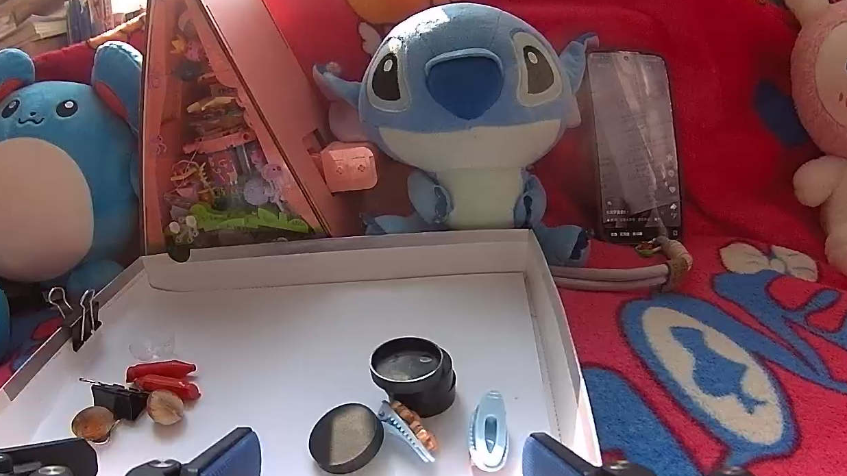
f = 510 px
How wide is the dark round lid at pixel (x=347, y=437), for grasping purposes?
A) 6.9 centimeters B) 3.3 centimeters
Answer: B
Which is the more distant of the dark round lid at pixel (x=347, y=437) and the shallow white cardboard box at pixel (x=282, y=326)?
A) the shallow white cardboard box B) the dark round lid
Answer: A
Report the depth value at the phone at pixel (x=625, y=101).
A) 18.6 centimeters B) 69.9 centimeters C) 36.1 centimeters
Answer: C
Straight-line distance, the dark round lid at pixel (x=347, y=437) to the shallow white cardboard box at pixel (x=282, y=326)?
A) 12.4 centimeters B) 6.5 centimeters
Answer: A
